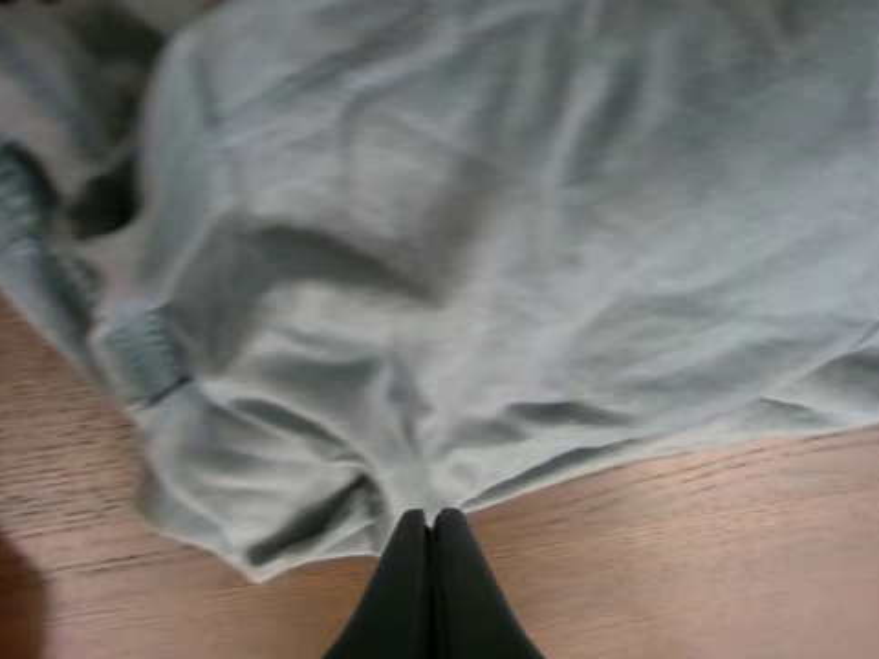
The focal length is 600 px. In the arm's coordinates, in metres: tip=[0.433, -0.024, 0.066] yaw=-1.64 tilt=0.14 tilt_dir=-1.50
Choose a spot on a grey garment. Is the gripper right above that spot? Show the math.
Grey garment: at (517, 244)
Going straight down, the gripper lands at: (408, 396)
Error right in the picture ≈ 0.021 m
Error up in the picture ≈ 0.038 m
Picture right, in the arm's axes = (cos(yaw), sin(yaw)) = (cos(-1.64), sin(-1.64)) = (-0.069, -0.998)
Picture up, in the arm's axes = (-sin(yaw), cos(yaw)) = (0.998, -0.069)
Move = error right × picture right + error up × picture up = 0.021 × (-0.069, -0.998) + 0.038 × (0.998, -0.069) = (0.036, -0.024) m
Goal = tip + move = (0.433, -0.024) + (0.036, -0.024) = (0.469, -0.048) m
Distance to move = √(0.036² + (-0.024)²) = 0.043 m
Lined up (within 0.02 m)? 0.043 ≥ 0.02, so no
